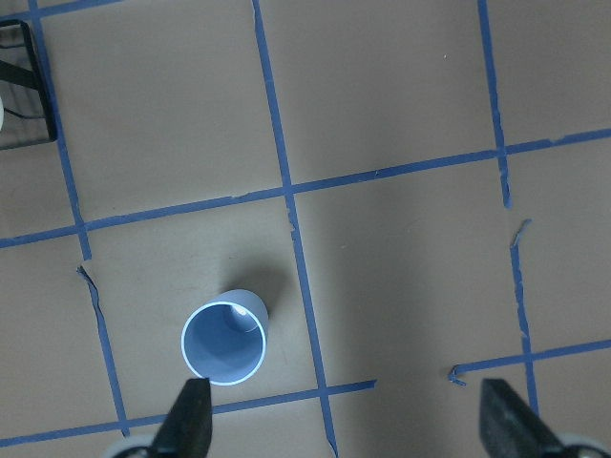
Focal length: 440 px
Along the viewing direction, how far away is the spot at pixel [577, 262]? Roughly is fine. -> 50 centimeters
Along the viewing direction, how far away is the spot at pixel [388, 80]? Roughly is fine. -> 49 centimeters
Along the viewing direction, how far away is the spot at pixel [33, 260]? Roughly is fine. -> 51 centimeters
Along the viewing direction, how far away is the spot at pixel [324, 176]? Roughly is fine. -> 50 centimeters
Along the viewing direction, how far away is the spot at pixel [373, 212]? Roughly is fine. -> 50 centimeters
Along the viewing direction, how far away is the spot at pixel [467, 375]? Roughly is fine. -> 52 centimeters
